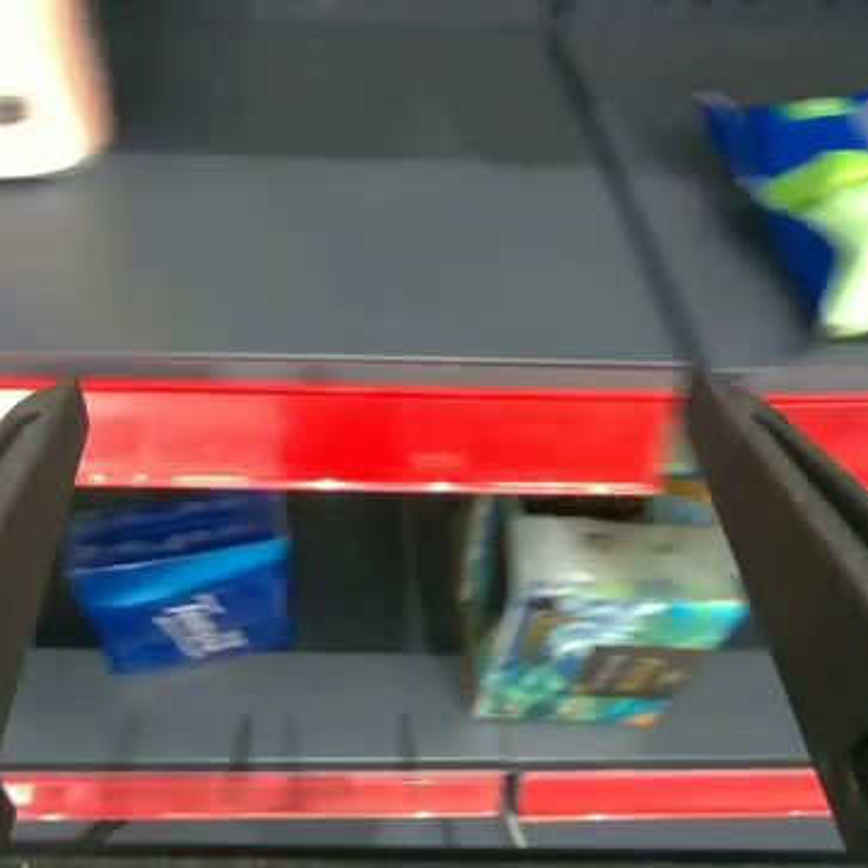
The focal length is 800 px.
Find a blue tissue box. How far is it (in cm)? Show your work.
Pixel: (177, 565)
Opposite edges: (78, 597), (286, 568)
Apparent size = √((286 − 78)² + (597 − 568)²) = 210 px
Real size ≈ 14.4 cm
Distance = focal length × real size ÷ apparent size = 800 × 14.4 ÷ 210 = 54.9 cm
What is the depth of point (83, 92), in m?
0.342
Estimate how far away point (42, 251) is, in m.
0.319
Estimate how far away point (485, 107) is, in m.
0.402
